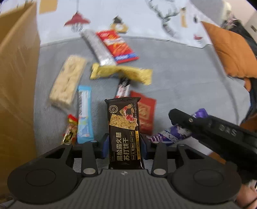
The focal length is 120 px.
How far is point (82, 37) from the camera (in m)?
0.272
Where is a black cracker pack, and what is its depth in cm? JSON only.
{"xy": [124, 135], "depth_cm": 13.9}
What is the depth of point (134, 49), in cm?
30.3
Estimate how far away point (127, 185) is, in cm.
5.0
